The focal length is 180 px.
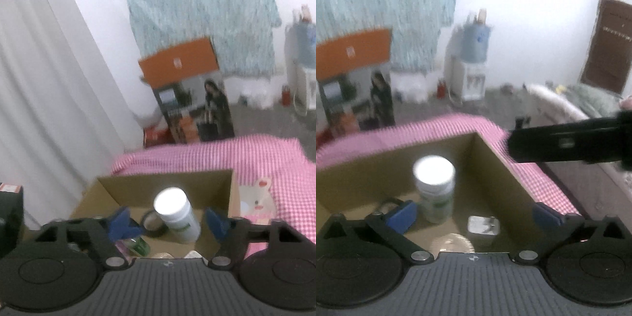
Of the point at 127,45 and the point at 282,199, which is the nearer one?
the point at 282,199

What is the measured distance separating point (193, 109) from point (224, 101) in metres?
0.197

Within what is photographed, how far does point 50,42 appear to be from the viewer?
0.964 meters

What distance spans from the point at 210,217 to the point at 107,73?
4.455 feet

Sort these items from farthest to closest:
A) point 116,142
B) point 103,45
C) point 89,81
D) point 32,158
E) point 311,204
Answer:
1. point 116,142
2. point 89,81
3. point 103,45
4. point 32,158
5. point 311,204

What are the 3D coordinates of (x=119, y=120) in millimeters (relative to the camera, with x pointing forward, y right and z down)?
(1488, -327, -312)

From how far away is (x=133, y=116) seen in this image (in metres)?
1.423

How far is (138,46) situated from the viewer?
1490 mm

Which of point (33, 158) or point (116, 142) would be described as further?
point (116, 142)

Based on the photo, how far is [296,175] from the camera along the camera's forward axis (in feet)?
0.957

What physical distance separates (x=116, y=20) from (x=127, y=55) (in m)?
0.367

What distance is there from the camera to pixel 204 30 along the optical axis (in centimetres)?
119.4

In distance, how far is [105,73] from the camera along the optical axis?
1213 mm

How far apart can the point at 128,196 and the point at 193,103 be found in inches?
32.00

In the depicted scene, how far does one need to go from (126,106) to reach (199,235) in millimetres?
1238

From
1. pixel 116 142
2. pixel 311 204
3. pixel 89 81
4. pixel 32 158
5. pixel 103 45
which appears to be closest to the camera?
pixel 311 204

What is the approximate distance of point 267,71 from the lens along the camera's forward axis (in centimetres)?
120.7

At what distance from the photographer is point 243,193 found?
0.330 metres

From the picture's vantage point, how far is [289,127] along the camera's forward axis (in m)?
1.017

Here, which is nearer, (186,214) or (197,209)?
(186,214)

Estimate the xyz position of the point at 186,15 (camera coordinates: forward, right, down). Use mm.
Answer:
(1148, 214, -1191)

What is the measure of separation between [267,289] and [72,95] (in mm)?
1420

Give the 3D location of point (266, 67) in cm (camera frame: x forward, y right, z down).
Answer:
(118.4, 88.8, -77.9)
